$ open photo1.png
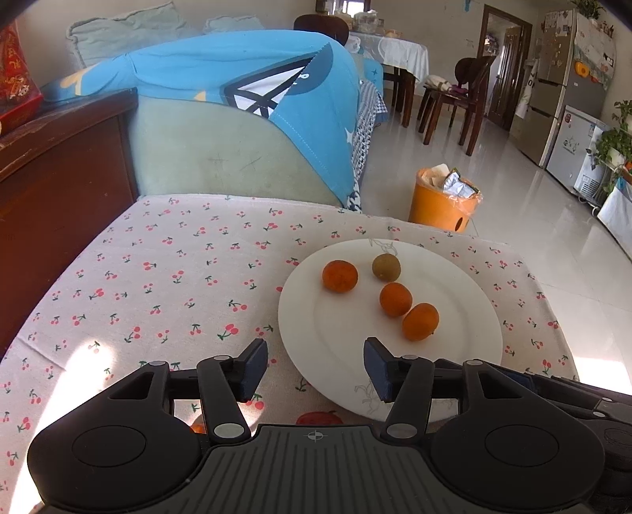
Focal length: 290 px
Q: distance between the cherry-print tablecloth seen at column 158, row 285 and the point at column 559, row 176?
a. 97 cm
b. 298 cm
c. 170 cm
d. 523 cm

b

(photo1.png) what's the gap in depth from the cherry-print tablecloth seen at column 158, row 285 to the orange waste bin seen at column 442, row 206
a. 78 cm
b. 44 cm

b

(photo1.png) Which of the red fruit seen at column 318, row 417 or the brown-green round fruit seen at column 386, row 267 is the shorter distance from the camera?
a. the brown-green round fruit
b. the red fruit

b

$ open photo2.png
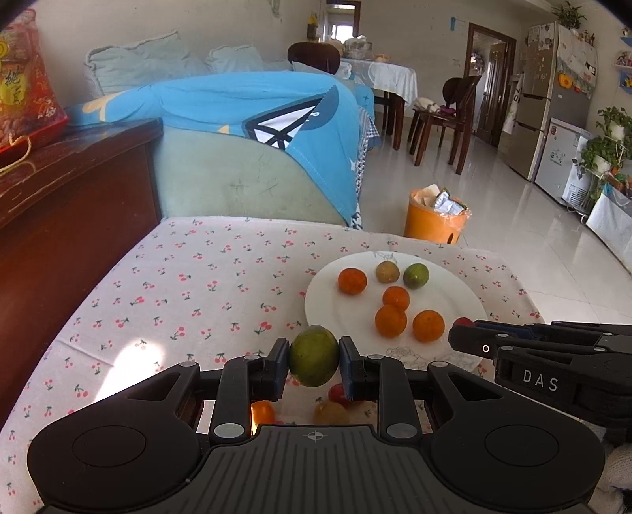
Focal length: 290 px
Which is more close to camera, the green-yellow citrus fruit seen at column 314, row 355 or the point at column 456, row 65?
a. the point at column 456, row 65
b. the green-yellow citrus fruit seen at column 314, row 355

b

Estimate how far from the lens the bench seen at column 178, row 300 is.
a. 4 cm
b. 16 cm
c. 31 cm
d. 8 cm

c

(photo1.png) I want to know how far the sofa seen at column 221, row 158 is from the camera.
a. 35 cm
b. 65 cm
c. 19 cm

a

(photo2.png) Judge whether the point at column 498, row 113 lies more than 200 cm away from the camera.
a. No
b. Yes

b

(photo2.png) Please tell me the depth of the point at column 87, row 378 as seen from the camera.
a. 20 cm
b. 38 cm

a

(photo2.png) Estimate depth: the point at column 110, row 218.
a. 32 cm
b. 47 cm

a

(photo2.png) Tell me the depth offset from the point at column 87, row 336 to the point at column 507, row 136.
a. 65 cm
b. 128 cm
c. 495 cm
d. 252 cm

d

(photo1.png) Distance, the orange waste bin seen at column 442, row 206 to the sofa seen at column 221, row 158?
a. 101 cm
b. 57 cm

b

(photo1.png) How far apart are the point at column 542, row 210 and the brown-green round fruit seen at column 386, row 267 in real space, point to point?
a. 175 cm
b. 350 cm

a

